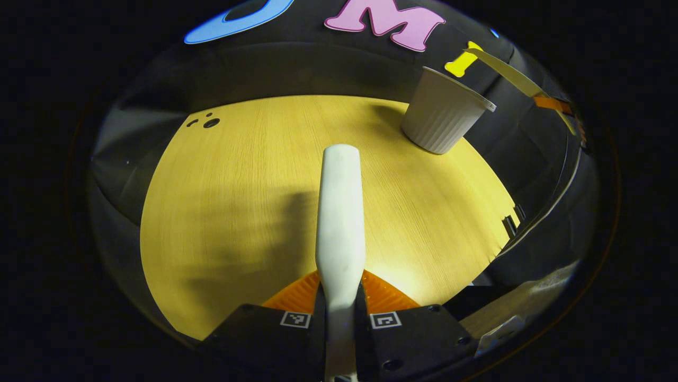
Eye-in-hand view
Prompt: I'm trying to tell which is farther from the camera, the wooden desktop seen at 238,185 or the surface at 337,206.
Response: The wooden desktop seen at 238,185.

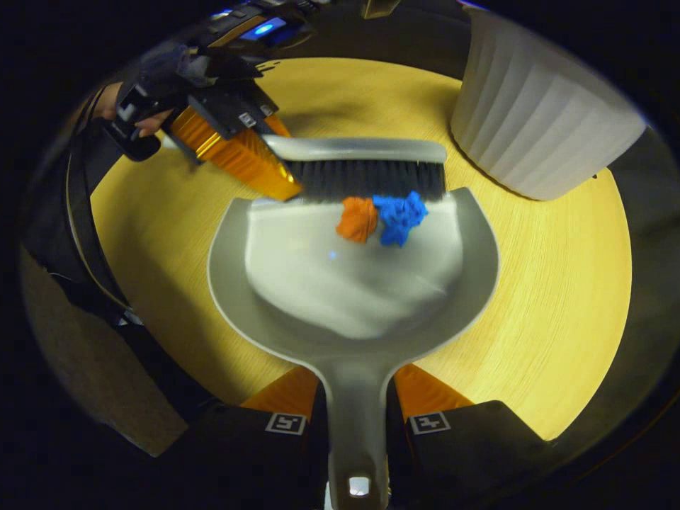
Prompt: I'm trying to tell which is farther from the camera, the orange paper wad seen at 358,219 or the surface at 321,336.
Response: The orange paper wad seen at 358,219.

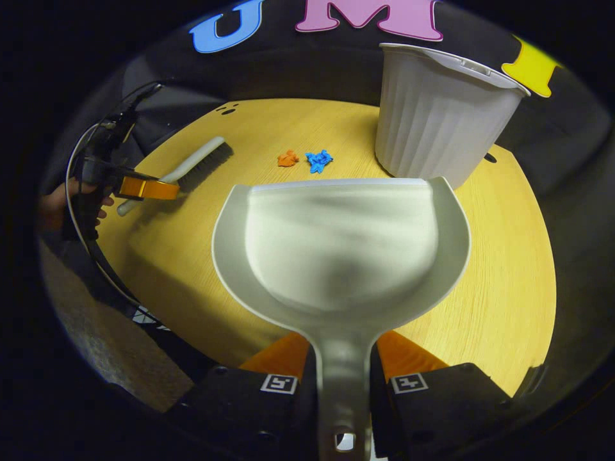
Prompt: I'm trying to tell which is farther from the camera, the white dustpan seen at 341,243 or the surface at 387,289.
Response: The white dustpan seen at 341,243.

